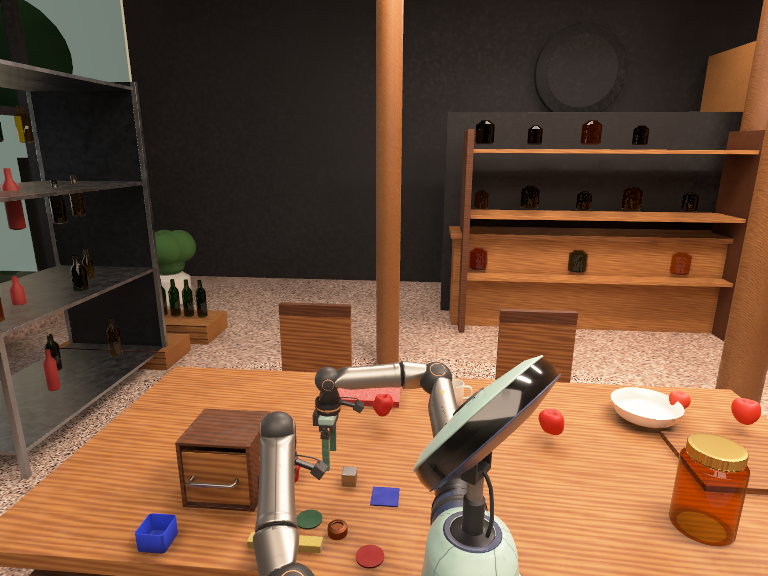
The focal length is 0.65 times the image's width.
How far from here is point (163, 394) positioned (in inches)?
86.36

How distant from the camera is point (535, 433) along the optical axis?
190.4 centimetres

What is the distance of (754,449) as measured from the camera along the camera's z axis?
177.0cm

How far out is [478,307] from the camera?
17.475 feet

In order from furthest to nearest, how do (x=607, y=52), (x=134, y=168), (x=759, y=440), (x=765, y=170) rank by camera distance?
1. (x=607, y=52)
2. (x=134, y=168)
3. (x=765, y=170)
4. (x=759, y=440)

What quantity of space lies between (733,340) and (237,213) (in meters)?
5.98

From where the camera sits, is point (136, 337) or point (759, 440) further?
point (136, 337)

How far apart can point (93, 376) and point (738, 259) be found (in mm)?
5714

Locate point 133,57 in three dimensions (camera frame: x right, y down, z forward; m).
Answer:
(-3.336, -3.069, 6.690)

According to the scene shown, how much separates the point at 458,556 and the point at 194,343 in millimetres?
4455

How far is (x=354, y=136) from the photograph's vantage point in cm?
671.3

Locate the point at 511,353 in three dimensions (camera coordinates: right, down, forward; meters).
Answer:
(0.728, 0.374, 2.870)

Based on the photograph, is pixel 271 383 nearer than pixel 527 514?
No

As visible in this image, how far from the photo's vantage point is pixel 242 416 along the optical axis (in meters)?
1.59

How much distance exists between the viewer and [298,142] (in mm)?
6797

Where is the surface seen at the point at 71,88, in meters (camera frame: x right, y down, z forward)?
(-2.294, -1.464, 3.688)

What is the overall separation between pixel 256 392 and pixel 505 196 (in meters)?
4.05

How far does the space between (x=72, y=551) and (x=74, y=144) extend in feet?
11.74

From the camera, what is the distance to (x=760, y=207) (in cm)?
304.9

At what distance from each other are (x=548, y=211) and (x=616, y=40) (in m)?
2.58

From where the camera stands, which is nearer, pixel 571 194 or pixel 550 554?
pixel 550 554

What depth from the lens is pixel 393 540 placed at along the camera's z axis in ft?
4.53

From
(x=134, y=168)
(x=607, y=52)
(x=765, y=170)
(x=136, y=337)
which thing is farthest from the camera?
(x=607, y=52)
